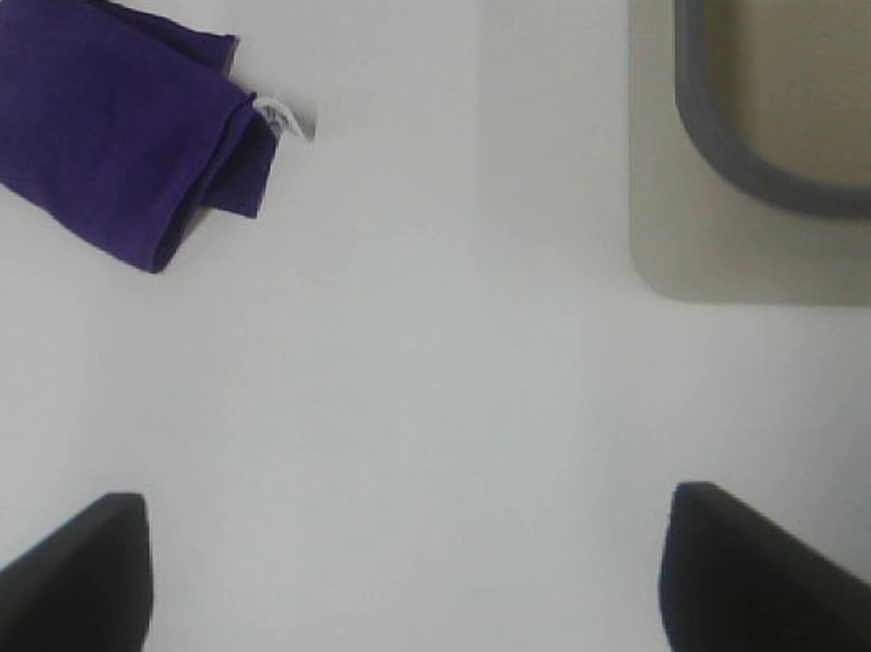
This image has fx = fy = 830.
Lining the jaws up with the towel @ (95, 123) requires a translation of 17.3 centimeters left and 1.2 centimeters up.
The axial distance from the jaws to the beige bin @ (734, 271) is 25.2 centimeters.
The TCP must translate sideways to align with the beige bin @ (734, 271), by 15.3 centimeters right.
